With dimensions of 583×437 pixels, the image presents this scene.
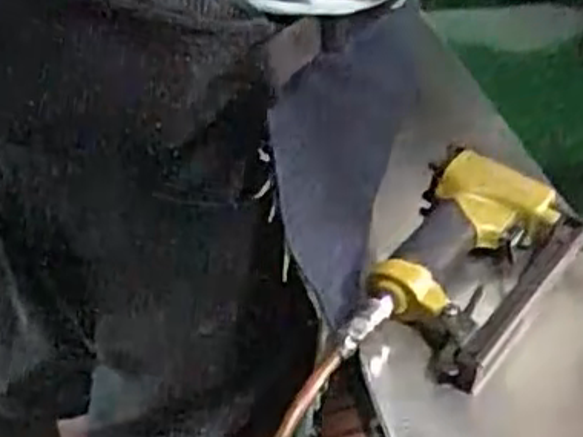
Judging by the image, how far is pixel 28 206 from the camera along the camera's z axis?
76.6 centimetres

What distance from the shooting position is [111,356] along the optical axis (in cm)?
81.2

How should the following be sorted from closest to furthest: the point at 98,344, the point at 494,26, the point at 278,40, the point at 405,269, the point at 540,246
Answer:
the point at 278,40 < the point at 405,269 < the point at 540,246 < the point at 98,344 < the point at 494,26

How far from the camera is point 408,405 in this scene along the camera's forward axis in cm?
60.0

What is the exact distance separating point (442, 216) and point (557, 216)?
3.37 inches

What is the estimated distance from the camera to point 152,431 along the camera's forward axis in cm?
83.0

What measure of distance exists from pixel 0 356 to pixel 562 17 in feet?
2.707

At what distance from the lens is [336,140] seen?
0.619 metres

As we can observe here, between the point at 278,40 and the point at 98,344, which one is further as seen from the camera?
the point at 98,344

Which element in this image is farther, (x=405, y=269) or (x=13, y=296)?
(x=13, y=296)

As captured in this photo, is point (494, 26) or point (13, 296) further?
point (494, 26)

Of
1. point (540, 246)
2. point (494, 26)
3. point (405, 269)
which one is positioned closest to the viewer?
point (405, 269)

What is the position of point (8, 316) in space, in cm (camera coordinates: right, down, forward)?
(-26.1, 9.1, 86.1)

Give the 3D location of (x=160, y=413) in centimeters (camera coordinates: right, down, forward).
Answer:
(-11.5, 17.1, 82.1)

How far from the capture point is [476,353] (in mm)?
591

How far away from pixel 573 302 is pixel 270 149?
0.292 m

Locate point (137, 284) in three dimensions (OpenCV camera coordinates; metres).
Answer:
(-0.126, 0.054, 0.760)

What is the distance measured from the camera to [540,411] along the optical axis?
0.655 metres

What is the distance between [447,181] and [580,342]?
15.8cm

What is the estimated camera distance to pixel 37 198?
29.79 inches

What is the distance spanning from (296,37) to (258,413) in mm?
358

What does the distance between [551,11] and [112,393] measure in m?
0.770

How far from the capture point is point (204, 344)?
0.768 meters
